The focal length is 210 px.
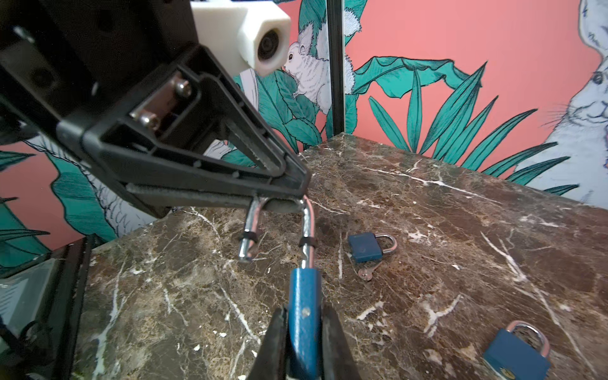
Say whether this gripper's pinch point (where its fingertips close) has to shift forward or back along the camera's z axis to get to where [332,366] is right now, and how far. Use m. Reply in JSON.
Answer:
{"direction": "back", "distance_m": 0.034}

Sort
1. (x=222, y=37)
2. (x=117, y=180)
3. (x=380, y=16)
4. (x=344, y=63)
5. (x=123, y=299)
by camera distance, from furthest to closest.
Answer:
(x=344, y=63) > (x=380, y=16) > (x=123, y=299) > (x=222, y=37) > (x=117, y=180)

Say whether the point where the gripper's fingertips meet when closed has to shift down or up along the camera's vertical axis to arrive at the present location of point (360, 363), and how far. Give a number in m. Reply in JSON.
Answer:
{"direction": "down", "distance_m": 0.112}

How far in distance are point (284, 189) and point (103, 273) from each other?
452 millimetres

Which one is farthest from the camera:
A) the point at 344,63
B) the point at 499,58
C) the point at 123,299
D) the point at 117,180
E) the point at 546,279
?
the point at 344,63

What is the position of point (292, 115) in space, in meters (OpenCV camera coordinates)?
(-0.027, -0.233, 0.650)

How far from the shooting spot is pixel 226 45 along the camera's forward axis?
135mm

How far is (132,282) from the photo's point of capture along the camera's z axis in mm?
345

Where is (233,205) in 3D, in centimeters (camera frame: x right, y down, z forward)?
(-3.2, 0.4, 10.1)

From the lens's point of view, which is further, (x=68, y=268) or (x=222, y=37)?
(x=68, y=268)

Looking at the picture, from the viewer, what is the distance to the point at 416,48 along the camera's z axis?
1.598ft

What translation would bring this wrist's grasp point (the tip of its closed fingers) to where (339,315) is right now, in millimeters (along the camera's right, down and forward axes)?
(48, 87, 169)

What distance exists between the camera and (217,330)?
269 millimetres

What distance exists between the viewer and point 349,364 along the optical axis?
60mm

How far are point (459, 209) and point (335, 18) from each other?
22.36 inches

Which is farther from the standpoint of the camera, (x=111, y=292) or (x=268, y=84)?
(x=268, y=84)

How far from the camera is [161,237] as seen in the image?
0.424 m

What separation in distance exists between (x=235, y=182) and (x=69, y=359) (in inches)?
14.56

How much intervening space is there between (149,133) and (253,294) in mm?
268

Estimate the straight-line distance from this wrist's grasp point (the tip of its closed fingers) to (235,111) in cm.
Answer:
9.4

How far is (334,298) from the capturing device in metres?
0.281

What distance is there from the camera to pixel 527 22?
348 millimetres

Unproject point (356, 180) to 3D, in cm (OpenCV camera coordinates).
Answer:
(12.4, -3.4, 48.6)

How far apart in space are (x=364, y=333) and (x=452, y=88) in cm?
49.7

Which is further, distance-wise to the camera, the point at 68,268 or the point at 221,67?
the point at 68,268

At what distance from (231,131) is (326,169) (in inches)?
17.46

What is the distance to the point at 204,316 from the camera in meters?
0.285
